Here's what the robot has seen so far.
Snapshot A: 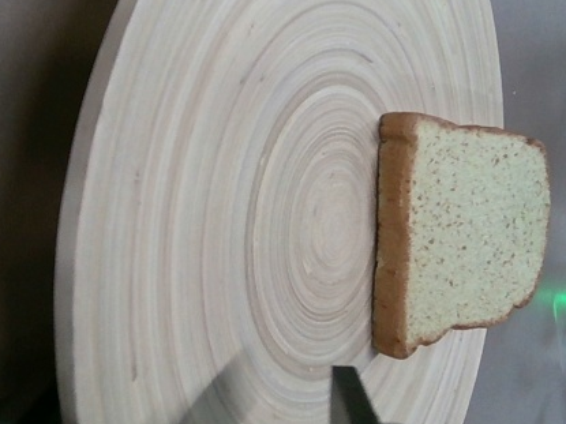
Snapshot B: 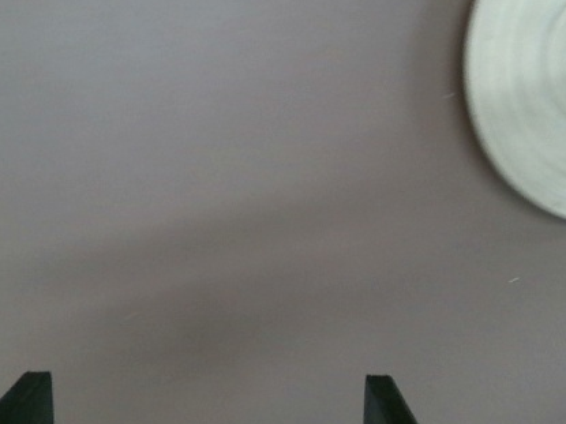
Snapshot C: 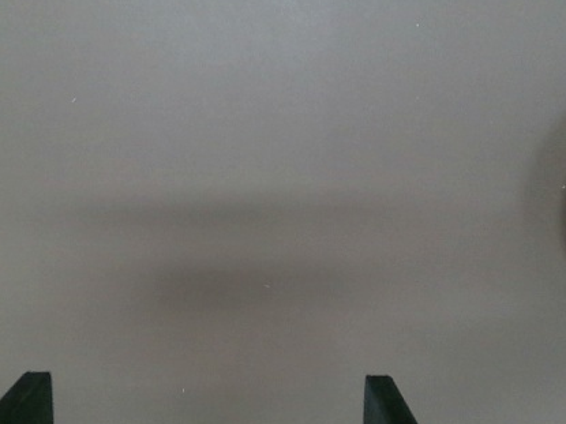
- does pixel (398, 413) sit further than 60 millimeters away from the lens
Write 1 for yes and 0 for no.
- 1
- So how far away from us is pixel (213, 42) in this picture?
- around 536 millimeters
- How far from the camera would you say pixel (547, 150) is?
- around 587 millimeters
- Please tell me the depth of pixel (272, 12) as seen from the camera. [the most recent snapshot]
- around 534 millimeters
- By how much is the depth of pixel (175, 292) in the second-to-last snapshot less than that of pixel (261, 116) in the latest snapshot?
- 97 millimeters
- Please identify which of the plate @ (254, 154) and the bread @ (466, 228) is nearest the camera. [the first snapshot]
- the plate
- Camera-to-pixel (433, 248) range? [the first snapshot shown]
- around 261 millimeters
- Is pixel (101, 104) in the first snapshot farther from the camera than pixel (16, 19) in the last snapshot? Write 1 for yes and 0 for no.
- 0
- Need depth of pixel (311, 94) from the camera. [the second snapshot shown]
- around 453 millimeters
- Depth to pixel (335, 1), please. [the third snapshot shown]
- around 536 millimeters
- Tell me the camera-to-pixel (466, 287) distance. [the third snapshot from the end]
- around 282 millimeters
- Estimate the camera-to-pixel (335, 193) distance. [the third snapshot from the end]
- around 228 millimeters
